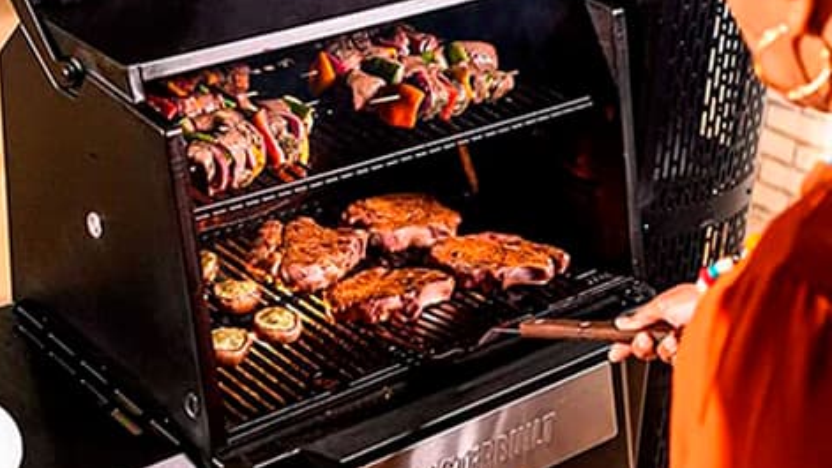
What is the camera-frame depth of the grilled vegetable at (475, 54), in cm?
239.8
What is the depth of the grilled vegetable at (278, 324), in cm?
225.2
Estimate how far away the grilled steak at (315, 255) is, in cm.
240.0
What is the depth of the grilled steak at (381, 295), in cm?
233.0
